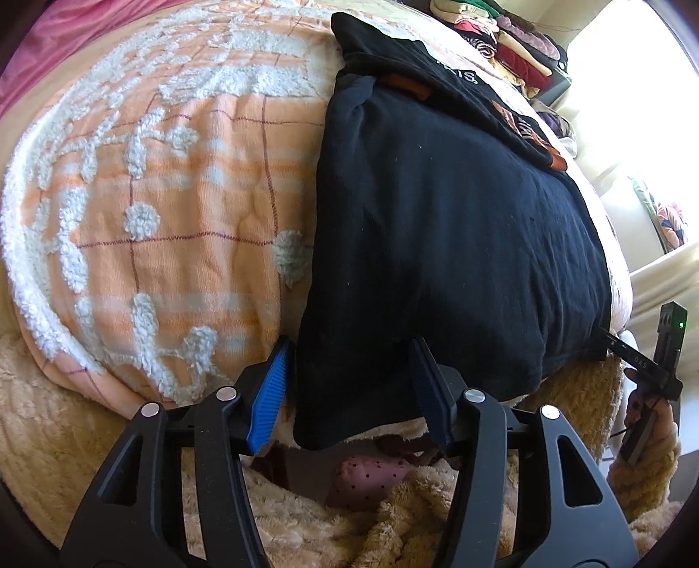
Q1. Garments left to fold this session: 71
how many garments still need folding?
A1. 71 garments

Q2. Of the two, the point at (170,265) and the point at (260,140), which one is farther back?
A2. the point at (260,140)

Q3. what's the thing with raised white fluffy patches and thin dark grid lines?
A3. an orange checked bed cover

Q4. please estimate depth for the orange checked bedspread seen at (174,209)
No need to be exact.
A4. 98 mm

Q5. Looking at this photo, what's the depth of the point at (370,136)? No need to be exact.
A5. 132 mm

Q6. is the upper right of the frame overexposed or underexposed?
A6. Overexposed

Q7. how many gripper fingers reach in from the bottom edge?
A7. There are two gripper fingers at the bottom edge.

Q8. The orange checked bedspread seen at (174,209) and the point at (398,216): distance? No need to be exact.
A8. 102 mm

